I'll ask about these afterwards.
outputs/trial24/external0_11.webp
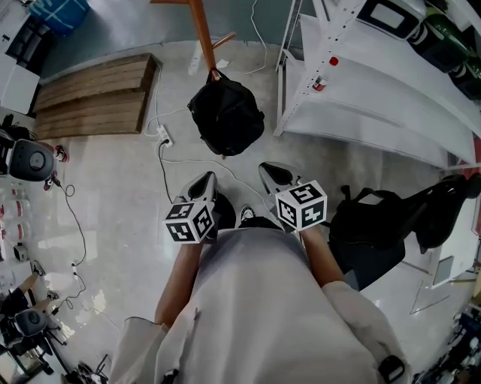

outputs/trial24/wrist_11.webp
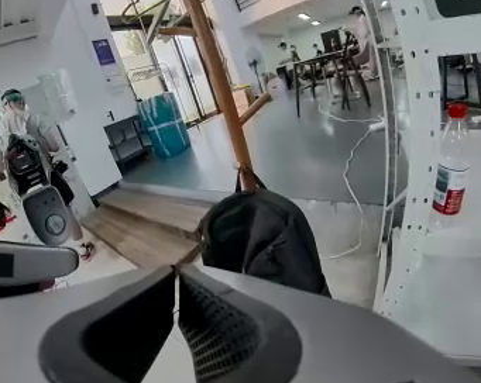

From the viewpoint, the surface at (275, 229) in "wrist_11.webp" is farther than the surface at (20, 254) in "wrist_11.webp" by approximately 1.1 feet.
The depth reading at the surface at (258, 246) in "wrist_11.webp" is 1.6 feet.
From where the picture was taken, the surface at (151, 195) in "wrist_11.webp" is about 6.8 feet away.
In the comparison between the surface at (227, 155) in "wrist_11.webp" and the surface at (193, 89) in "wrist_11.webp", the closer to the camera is the surface at (227, 155) in "wrist_11.webp".
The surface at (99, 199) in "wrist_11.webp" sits 7.6 feet from the camera.
